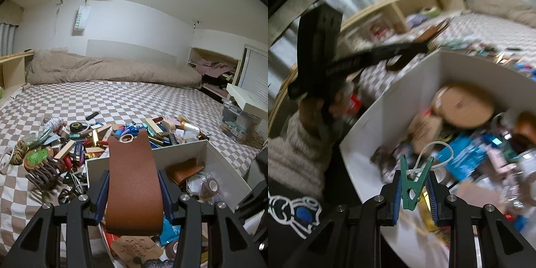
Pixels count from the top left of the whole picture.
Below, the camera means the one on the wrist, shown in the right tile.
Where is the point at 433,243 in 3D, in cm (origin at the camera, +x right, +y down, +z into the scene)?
(4.2, 16.0, 13.0)

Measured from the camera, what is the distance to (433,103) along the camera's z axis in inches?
9.49

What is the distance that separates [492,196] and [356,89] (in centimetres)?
76.1

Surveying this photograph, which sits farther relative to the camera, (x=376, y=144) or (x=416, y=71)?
(x=376, y=144)

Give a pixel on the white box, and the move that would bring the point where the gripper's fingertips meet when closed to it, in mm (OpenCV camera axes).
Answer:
(403, 93), offset (-12, -119, 97)

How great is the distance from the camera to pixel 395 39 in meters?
0.623

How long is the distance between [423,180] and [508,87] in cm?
19.0

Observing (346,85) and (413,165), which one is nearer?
(346,85)

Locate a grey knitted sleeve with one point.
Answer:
(280, 155)

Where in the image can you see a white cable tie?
(434,150)

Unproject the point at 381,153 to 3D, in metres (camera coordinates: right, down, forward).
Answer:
(-0.041, 0.039, 0.248)

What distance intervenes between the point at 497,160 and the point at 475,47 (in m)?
0.406

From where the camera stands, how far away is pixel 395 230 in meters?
0.116

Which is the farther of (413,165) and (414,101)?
(414,101)

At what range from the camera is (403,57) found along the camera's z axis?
127 mm

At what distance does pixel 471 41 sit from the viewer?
0.339 m

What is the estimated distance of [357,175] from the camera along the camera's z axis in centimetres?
16.6

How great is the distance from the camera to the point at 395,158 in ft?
0.742

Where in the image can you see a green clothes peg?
(412, 185)

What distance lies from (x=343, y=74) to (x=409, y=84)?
146 mm

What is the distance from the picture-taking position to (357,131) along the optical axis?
0.208 meters
